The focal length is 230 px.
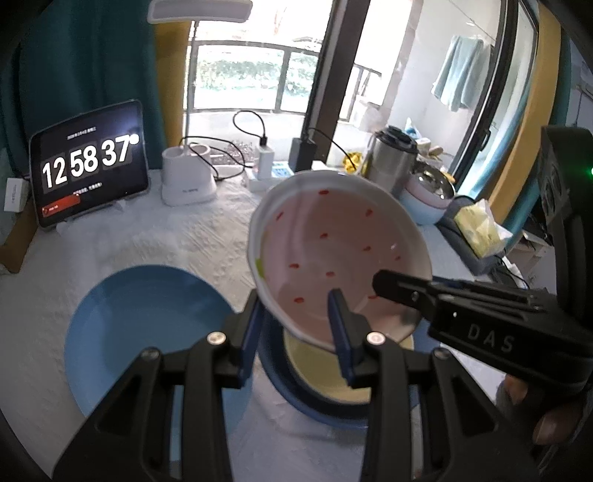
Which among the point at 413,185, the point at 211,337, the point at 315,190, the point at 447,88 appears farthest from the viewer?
the point at 447,88

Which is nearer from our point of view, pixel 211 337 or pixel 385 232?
pixel 211 337

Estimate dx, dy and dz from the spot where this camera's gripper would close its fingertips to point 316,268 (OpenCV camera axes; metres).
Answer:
(0.016, -0.013, 0.037)

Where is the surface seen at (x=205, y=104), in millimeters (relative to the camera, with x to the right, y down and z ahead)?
(-762, -1154, 1588)

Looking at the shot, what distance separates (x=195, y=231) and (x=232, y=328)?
0.263 metres

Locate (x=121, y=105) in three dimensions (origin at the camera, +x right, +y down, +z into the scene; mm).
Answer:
(-306, -235, 257)

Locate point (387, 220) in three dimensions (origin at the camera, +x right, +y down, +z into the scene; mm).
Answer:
(70, -14, 160)

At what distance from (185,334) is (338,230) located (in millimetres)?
179

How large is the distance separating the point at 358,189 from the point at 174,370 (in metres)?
0.158

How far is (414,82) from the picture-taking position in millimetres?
1693

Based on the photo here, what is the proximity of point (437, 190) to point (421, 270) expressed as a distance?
36.5cm

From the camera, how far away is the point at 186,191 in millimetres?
363

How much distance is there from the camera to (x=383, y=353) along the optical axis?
6.8cm

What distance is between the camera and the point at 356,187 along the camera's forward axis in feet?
0.528

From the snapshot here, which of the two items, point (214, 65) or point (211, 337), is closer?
point (211, 337)

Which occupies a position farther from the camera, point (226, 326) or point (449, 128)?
point (449, 128)

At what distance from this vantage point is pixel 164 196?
1.127 ft

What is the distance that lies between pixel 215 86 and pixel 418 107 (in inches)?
81.71

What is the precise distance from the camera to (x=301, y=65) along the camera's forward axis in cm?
155.4

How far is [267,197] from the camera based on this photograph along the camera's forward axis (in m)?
0.131

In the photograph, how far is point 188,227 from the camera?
1.036 ft

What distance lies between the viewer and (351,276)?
16.9 centimetres

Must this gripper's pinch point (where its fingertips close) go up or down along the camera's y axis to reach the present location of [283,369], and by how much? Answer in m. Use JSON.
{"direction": "down", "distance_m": 0.058}

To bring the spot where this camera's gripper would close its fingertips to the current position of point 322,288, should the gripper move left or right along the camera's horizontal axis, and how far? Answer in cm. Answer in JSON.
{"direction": "right", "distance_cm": 2.1}

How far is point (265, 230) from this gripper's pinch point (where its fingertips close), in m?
0.044

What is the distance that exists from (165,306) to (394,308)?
0.714 feet

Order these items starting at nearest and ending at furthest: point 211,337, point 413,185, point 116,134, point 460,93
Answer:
point 211,337 < point 116,134 < point 413,185 < point 460,93
